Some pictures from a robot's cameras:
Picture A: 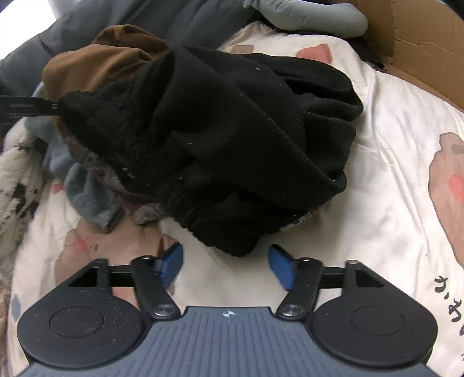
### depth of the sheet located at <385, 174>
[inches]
7.0

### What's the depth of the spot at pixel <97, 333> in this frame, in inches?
1.7

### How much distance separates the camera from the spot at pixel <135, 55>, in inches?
9.8

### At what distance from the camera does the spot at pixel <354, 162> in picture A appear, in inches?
7.8

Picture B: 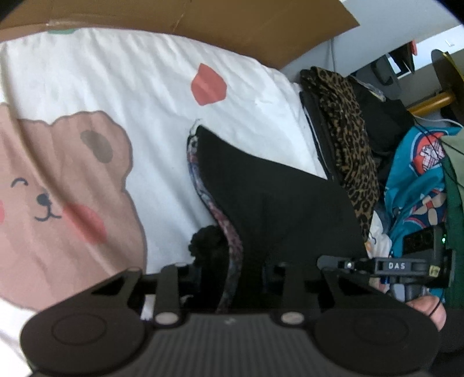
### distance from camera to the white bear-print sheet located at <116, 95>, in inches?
6.6

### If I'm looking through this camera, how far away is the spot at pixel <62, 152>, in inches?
5.0

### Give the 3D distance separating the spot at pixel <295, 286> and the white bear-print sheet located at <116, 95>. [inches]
8.3

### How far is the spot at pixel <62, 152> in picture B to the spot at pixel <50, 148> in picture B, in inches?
0.5

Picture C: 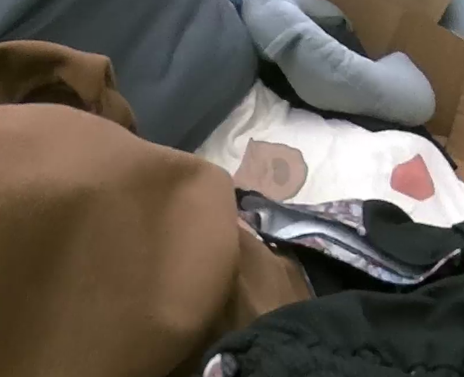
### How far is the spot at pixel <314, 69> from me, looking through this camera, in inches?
19.1

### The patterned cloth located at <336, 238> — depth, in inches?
10.7

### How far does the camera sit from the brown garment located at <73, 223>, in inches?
5.9

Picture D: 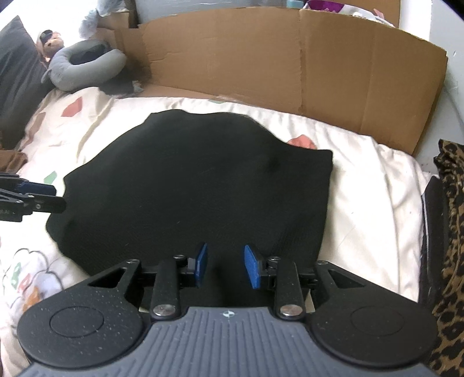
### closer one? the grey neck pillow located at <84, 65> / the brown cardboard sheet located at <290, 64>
brown cardboard sheet

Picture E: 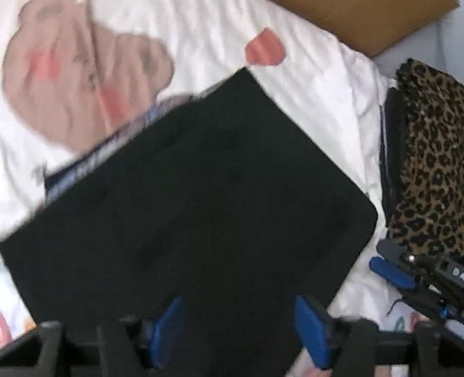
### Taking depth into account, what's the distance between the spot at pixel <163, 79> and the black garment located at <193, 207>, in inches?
5.7

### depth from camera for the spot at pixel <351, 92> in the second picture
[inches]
15.5

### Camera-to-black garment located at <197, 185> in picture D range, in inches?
9.1

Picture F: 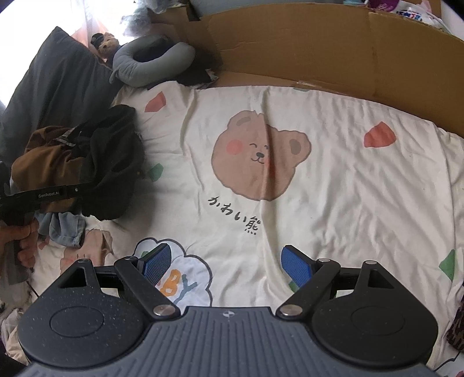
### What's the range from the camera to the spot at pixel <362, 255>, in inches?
9.1

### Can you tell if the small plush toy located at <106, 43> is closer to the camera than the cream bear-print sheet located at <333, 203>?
No

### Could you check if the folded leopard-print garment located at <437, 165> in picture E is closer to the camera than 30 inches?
Yes

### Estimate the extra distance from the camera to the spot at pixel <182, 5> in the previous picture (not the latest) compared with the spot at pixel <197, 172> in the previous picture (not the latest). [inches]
2.8

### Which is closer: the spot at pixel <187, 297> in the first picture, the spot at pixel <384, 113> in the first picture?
spot at pixel <187, 297> in the first picture

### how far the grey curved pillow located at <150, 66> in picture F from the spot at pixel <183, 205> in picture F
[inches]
18.8

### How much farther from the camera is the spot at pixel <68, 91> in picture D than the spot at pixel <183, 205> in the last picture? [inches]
3.3

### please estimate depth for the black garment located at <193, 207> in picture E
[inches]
12.3

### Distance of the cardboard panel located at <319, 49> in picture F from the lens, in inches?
14.2

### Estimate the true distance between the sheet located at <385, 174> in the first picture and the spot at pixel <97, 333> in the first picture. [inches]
9.5

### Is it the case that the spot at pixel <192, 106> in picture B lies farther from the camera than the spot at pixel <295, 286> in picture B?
Yes

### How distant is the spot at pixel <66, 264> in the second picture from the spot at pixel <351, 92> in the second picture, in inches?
22.3

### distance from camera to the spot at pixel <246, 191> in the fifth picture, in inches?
13.5

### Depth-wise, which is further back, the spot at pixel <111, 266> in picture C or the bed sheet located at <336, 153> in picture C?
bed sheet located at <336, 153> in picture C

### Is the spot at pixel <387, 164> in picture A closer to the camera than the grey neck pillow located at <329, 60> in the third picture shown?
Yes

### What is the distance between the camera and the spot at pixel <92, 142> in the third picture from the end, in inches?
14.4

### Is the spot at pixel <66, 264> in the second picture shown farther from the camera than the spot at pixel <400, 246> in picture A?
No

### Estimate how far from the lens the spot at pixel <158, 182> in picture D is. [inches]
9.3

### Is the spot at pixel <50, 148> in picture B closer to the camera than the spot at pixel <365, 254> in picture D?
Yes

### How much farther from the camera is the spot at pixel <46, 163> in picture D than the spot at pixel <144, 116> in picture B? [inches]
6.4

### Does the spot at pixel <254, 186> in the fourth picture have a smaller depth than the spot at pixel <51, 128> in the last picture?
Yes

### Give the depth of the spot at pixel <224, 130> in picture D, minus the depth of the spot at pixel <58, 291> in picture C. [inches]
5.2

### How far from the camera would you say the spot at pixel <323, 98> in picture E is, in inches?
17.5

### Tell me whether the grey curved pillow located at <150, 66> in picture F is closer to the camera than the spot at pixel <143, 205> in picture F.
No

